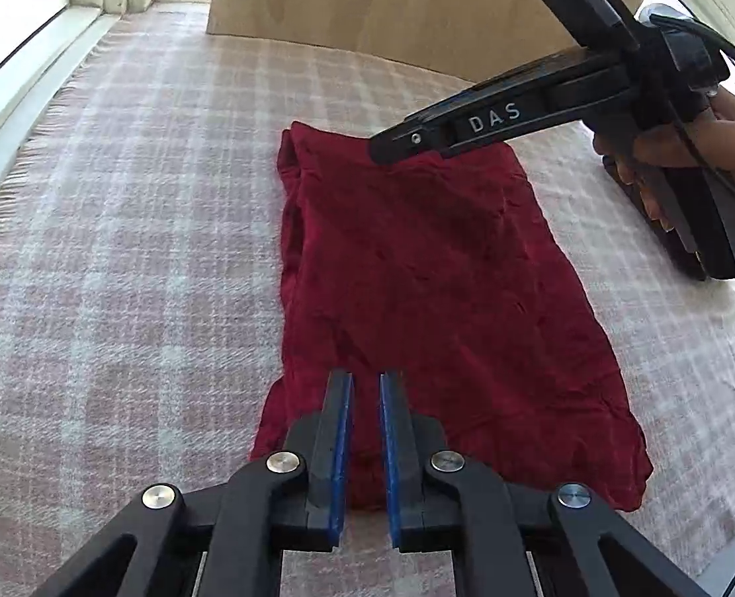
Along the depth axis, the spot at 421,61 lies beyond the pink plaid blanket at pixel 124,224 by 24.5 centimeters.
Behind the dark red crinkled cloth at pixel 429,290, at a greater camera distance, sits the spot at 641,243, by 14.9 centimeters.
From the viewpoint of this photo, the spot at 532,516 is 6.6 centimeters away.
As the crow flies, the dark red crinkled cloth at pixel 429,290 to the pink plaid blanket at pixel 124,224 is 17.9 centimeters.
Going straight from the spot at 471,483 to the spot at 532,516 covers 1.5 centimeters.
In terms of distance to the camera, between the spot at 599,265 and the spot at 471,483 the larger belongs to the spot at 599,265.
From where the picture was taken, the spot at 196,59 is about 31.6 centimeters away.
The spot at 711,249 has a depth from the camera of 13.1 centimeters.
